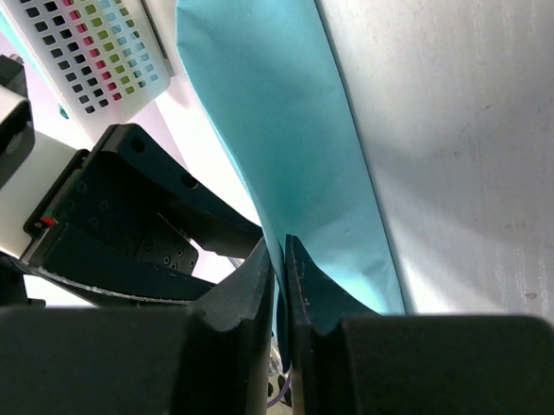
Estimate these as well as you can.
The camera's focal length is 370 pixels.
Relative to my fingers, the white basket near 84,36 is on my left.
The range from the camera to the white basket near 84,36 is 31.3 centimeters.
